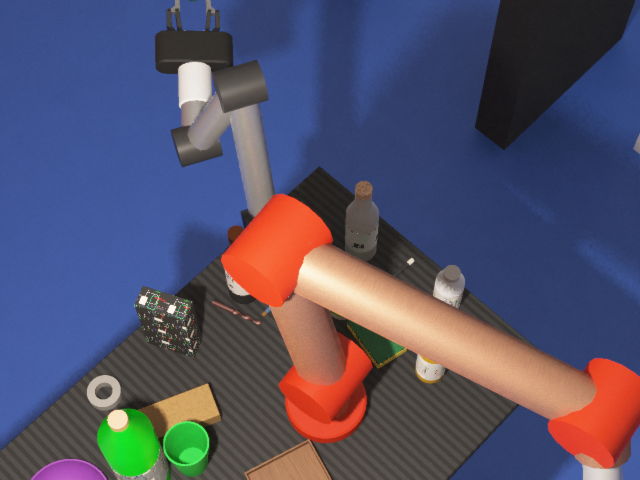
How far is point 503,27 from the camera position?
2.995 meters

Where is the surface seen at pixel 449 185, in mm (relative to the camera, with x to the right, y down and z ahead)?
(363, -153, 3362)

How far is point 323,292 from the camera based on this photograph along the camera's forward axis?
5.502 ft

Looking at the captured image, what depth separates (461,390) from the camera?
7.068 feet

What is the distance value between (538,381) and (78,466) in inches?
32.68

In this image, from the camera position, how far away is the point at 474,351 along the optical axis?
1.698 meters

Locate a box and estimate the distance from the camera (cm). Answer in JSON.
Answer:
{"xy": [183, 410], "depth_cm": 210.5}

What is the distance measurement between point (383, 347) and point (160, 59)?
651mm

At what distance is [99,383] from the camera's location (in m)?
2.145

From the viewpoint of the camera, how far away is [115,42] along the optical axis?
141.43 inches

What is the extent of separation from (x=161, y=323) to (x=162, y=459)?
24.0cm

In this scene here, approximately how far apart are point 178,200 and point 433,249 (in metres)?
0.721

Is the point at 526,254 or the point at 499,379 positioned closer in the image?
the point at 499,379

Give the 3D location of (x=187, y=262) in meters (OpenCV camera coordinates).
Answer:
(-0.360, 0.061, 3.259)

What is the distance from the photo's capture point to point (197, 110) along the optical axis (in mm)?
2108

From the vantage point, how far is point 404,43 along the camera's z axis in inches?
141.07

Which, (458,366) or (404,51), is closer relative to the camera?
(458,366)

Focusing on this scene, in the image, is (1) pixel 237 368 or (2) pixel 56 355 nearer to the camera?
(1) pixel 237 368
